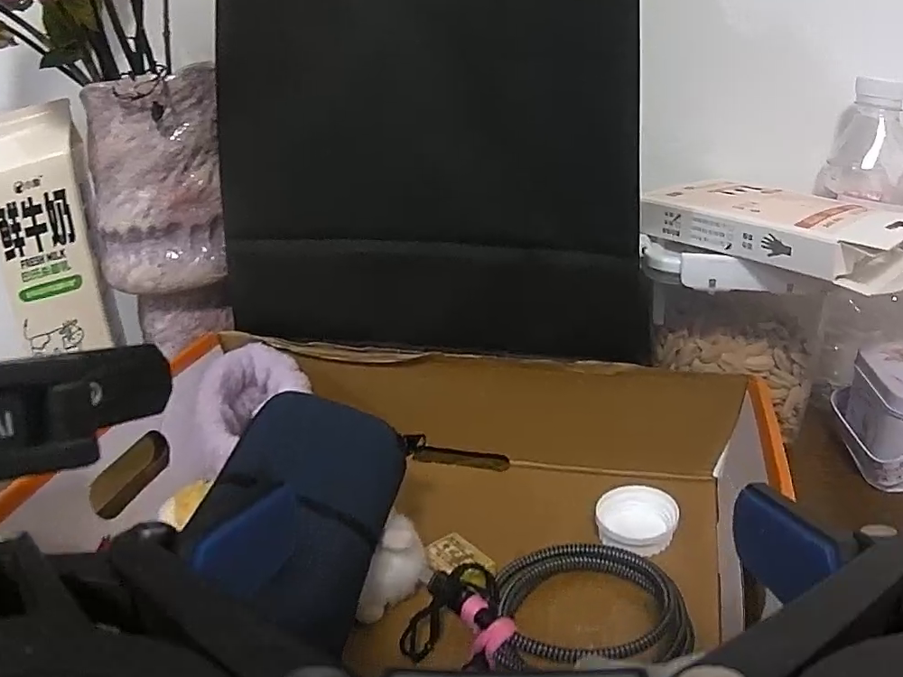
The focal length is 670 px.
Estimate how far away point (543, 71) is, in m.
0.32
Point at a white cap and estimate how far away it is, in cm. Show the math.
Pixel: (638, 519)
Endpoints: (596, 505), (674, 530)
Apparent span = sqrt((674 - 596)^2 + (530 - 505)^2) = 82 px
True span ≈ 4.1 cm
Depth = focal length * true span / apparent span = 670 * 4.1 / 82 = 33.5 cm
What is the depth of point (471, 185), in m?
0.35
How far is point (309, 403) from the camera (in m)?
0.29
